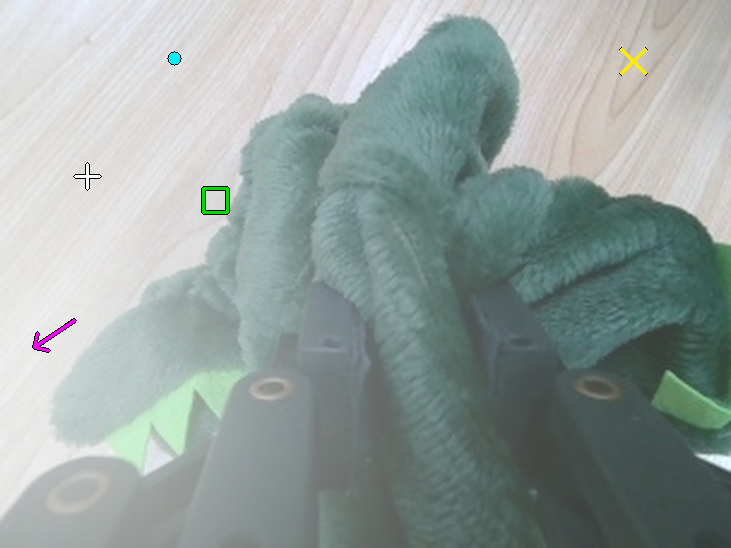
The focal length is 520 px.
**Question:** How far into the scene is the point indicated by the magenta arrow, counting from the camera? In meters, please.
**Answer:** 0.192 m

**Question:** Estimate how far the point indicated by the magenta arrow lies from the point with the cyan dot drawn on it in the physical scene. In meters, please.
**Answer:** 0.130 m

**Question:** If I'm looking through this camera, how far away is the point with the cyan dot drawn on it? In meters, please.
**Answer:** 0.221 m

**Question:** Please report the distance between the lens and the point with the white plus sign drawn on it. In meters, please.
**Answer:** 0.208 m

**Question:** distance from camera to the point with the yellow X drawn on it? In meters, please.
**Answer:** 0.229 m

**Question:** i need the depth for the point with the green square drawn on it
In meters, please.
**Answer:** 0.207 m

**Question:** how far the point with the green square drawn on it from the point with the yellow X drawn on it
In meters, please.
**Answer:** 0.189 m

